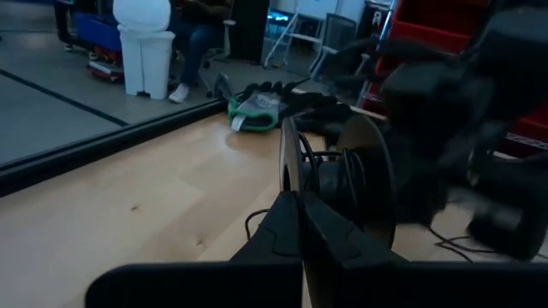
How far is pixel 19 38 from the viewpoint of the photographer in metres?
3.476

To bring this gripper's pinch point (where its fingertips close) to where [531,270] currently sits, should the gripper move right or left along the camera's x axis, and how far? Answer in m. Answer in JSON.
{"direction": "right", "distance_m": 0.023}

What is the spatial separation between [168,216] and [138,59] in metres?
2.629

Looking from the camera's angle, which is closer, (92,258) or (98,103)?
(92,258)

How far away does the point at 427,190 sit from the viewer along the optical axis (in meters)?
0.197

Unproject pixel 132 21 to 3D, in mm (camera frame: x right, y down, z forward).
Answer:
(-1177, -1104, 2252)

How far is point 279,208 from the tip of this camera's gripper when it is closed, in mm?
24

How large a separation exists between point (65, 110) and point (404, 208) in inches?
99.21

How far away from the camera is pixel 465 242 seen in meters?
0.298

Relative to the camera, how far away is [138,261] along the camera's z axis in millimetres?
200

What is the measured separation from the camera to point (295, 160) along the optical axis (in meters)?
0.117

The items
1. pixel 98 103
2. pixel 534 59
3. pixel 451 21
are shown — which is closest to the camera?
pixel 534 59

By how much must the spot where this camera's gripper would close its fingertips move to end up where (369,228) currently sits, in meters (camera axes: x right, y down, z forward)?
(0.033, 0.014, 0.017)

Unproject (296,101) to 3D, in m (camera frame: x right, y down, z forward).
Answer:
(0.040, -0.106, 0.535)

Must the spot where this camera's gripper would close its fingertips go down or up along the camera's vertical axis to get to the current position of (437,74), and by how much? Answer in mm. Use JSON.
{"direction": "up", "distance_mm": 78}

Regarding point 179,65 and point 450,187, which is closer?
point 450,187

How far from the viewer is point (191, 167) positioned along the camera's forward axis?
32.3 cm

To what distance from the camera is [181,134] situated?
39.1 centimetres

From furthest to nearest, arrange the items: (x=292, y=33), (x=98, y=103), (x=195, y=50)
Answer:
1. (x=292, y=33)
2. (x=195, y=50)
3. (x=98, y=103)

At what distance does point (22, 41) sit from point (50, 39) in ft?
1.110

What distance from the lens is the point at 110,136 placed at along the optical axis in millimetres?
319

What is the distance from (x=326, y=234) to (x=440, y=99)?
0.566 feet

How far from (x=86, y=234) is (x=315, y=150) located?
0.312 metres

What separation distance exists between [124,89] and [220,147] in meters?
2.761

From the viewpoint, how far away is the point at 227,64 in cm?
395.2

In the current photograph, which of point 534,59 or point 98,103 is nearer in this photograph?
point 534,59

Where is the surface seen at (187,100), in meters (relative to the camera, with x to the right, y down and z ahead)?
(-0.867, -0.545, 2.703)
